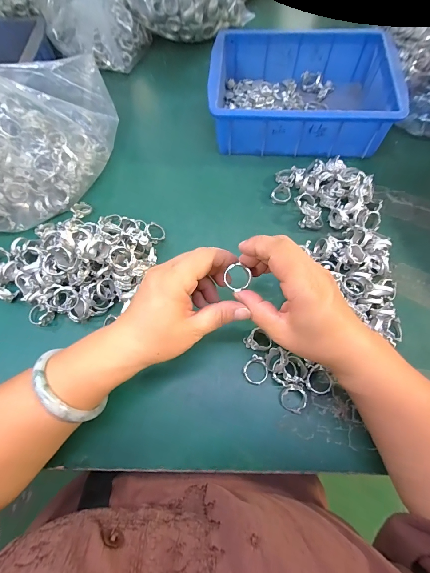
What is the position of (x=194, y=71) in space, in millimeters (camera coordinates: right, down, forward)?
(-36, -380, 500)

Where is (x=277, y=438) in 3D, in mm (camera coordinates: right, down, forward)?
(61, 148, 275)

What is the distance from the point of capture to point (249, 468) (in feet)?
0.87

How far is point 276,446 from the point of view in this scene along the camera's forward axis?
27.3 centimetres

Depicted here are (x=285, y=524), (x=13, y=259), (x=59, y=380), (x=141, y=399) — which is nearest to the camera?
(x=285, y=524)

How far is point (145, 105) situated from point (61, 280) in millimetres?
337

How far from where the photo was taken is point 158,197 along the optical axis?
400mm

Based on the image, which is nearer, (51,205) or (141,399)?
(141,399)

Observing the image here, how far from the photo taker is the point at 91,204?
0.38 meters

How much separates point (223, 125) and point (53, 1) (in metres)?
0.36

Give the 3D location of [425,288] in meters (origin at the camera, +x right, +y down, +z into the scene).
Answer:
(0.243, 0.002, 0.327)

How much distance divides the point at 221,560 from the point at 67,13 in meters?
0.71

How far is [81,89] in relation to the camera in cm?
40.2

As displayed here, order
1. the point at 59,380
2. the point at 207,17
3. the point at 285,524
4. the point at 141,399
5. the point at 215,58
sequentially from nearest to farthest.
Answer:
the point at 285,524 → the point at 59,380 → the point at 141,399 → the point at 215,58 → the point at 207,17

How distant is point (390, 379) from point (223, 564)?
16.8cm

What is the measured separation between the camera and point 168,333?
0.715 feet

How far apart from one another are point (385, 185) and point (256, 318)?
11.64 inches

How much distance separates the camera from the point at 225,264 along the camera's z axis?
0.25m

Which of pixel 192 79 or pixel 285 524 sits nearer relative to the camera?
pixel 285 524

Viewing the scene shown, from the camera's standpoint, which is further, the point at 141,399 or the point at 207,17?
the point at 207,17

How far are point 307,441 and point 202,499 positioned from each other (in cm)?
11.3

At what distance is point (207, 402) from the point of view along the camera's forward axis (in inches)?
11.61

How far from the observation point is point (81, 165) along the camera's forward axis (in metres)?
0.39
